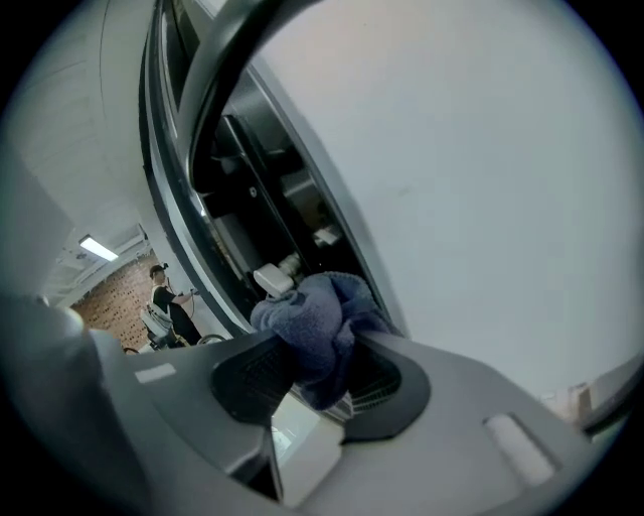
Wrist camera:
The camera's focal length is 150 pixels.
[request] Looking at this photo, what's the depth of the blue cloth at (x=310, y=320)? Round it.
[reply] Maybe 8 cm.
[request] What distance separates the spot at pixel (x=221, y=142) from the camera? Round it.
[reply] About 9 cm from the camera.
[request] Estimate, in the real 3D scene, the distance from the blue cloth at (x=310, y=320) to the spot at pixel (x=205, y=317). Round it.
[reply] I'd say 271 cm.
